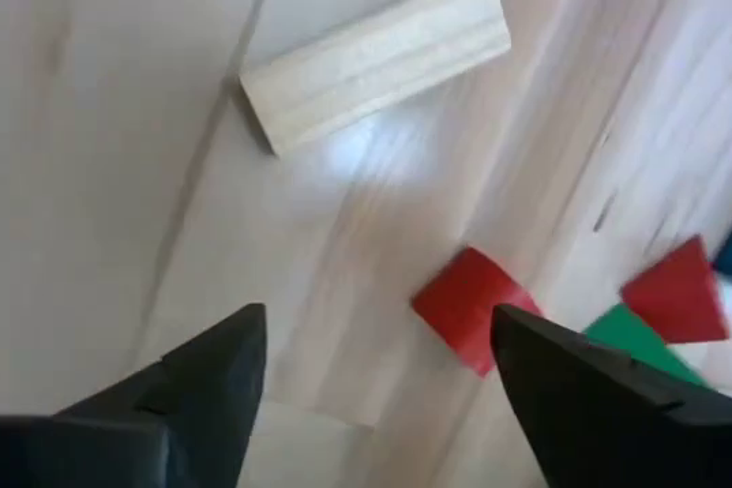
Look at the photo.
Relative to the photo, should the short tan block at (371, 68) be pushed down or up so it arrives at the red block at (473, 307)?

down

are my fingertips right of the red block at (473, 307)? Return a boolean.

false

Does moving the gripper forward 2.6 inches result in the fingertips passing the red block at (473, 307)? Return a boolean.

true

